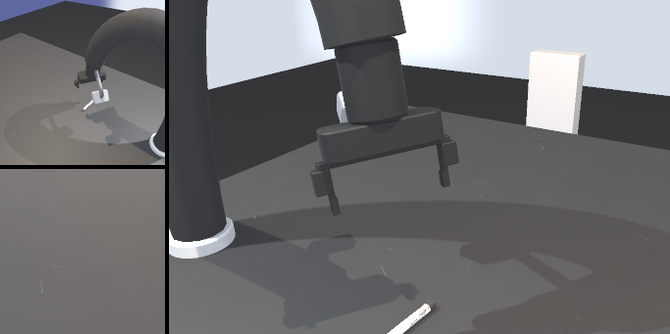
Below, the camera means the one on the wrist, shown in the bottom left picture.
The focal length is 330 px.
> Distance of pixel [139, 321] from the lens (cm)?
Roughly 50.0 cm.
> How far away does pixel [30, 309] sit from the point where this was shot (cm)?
I'd say 45.4 cm.
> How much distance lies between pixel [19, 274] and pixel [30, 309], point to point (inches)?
Close to 3.5 in.
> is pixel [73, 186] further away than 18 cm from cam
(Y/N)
Y.
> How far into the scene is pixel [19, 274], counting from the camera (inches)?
Close to 15.0 in.
